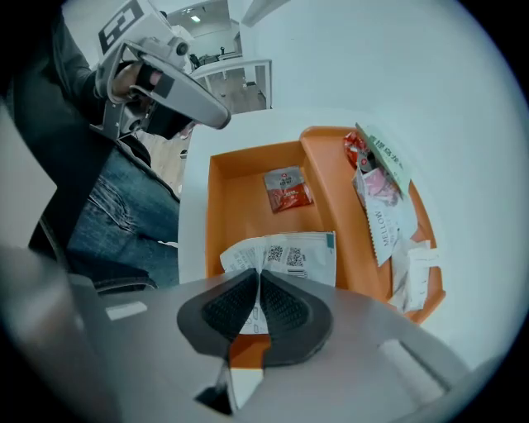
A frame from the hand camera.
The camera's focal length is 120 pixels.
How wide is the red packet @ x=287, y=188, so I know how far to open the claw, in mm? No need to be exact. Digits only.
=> 59
